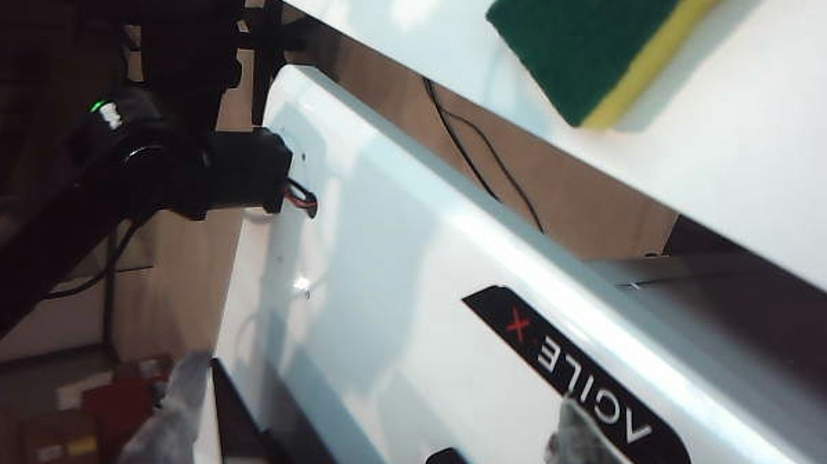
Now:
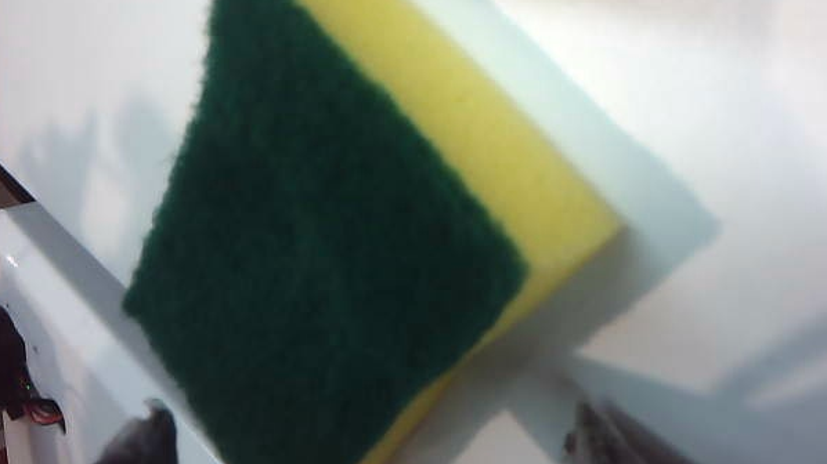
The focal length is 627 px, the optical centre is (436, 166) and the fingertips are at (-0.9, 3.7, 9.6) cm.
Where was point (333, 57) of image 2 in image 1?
out of view
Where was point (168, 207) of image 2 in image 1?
out of view
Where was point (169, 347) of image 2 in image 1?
[516, 30]
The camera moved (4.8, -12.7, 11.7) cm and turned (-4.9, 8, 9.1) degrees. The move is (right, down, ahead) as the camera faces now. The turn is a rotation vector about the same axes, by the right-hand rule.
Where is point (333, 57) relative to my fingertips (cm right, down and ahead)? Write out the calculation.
Match in image 1: out of view, so can't triangulate
Depth by eye ≈ 9.4 cm
Right of the camera = (x - centre x) · depth / focal length = (333 - 436) · 9.4 / 627 = -1.5 cm
Down from the camera = (y - centre y) · depth / focal length = (57 - 166) · 9.4 / 627 = -1.6 cm
Offset = (right, down, depth) - fingertips = (-1.5, -1.6, 9.4) - (-0.9, 3.7, 9.6) = (-0.6, -5.3, -0.2) cm
Between the fingers? no
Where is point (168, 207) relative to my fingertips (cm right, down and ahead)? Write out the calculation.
Match in image 1: out of view, so can't triangulate
Depth by eye ≈ 13.4 cm
Right of the camera = (x - centre x) · depth / focal length = (168 - 436) · 13.4 / 627 = -5.7 cm
Down from the camera = (y - centre y) · depth / focal length = (207 - 166) · 13.4 / 627 = 0.9 cm
Offset = (right, down, depth) - fingertips = (-5.7, 0.9, 13.4) - (-0.9, 3.7, 9.6) = (-4.8, -2.8, 3.8) cm
Between the fingers? no
